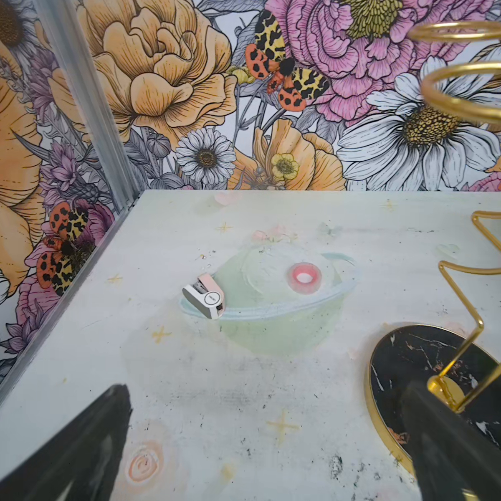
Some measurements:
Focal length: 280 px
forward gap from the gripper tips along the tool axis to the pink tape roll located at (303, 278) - 29.9 centimeters.
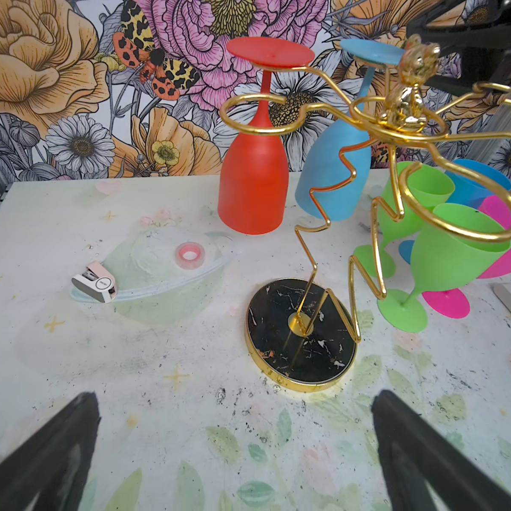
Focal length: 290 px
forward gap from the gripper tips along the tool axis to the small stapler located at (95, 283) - 28.6 centimeters.
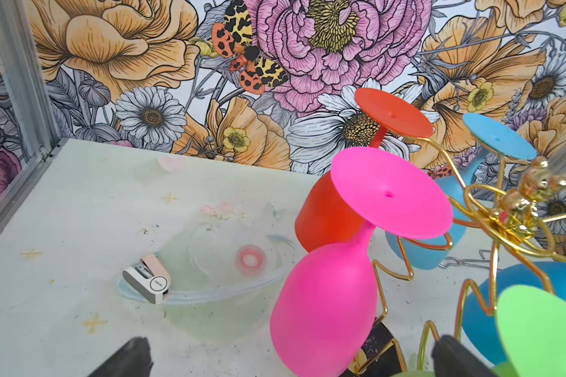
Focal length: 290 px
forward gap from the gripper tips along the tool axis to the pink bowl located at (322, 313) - 8.9 centimeters.
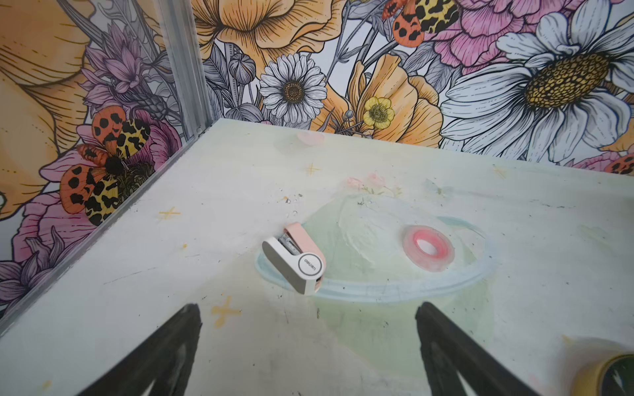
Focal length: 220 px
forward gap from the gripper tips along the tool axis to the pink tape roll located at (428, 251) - 13.0 centimeters.
